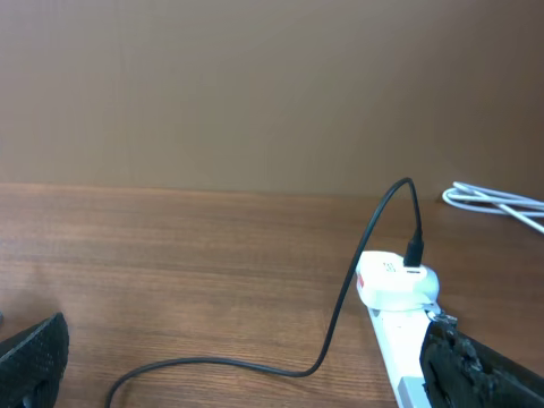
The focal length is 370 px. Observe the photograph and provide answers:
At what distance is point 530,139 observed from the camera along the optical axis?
0.612 m

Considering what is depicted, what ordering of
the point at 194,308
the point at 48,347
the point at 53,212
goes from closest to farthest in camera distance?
the point at 48,347 → the point at 194,308 → the point at 53,212

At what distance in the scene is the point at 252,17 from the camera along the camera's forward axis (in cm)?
51.9

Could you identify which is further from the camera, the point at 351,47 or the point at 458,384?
the point at 351,47

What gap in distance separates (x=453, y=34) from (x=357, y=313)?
1.386 feet

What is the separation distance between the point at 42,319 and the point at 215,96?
38.4 cm

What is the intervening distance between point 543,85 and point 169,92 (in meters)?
0.564

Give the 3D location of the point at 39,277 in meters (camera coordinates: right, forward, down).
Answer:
(-0.264, 0.396, 0.083)

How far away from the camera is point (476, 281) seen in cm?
44.3

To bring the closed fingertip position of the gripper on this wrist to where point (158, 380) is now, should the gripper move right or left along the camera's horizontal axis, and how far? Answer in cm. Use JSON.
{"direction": "left", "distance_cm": 8.5}

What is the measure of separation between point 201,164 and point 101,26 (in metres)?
0.253

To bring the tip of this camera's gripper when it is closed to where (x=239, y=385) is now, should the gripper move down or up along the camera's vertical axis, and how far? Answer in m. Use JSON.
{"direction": "down", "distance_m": 0.111}

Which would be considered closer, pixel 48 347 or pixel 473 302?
pixel 48 347

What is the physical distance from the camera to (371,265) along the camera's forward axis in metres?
0.364

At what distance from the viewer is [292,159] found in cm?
61.6

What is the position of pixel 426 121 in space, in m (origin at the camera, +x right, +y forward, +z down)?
(0.242, 0.594, -0.129)

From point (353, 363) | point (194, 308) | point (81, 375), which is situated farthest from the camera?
point (194, 308)

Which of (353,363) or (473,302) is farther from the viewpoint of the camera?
(473,302)

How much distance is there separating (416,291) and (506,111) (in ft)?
1.329

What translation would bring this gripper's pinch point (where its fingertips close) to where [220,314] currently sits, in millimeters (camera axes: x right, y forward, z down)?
(-45, 270, 76)

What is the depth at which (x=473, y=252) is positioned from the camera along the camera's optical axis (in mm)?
504

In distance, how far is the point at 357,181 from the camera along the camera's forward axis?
2.090 ft

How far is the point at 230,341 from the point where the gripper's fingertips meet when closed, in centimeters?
25.8

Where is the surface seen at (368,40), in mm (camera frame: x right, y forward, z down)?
(139, 538, -236)

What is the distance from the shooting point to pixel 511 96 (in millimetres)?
581

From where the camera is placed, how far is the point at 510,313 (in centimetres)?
39.7

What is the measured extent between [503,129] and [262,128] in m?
0.381
